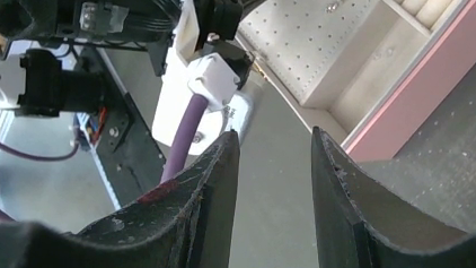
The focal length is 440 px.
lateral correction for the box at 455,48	4.4 in to the right.
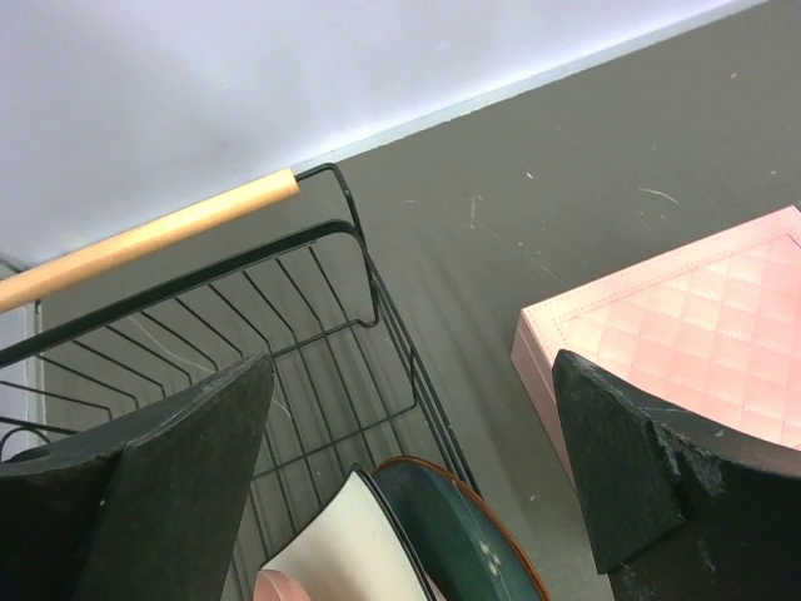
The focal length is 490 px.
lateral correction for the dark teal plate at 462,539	1.1 in to the right.
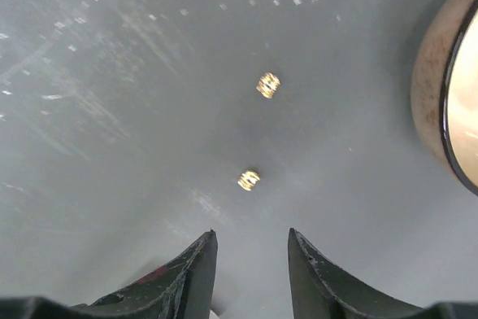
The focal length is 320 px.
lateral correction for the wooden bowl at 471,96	5.3 in to the right.
